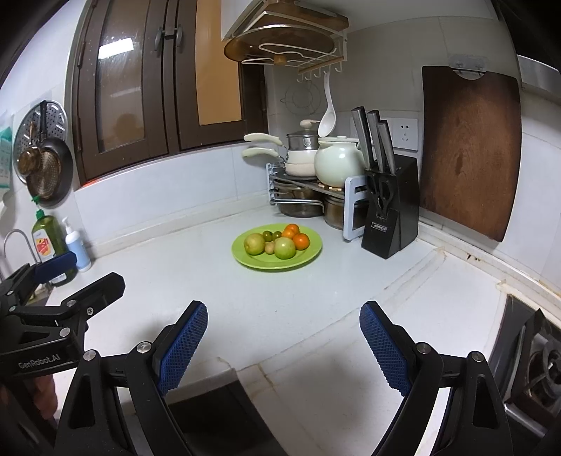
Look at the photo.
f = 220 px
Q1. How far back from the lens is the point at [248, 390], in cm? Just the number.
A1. 22.4

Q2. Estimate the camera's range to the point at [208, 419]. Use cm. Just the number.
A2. 21.4

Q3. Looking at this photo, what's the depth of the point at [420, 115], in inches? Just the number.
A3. 16.1

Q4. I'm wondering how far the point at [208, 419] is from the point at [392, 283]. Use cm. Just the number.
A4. 40.2

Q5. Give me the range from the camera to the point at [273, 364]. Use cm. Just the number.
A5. 26.1

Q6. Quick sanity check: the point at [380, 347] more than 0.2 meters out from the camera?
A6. No

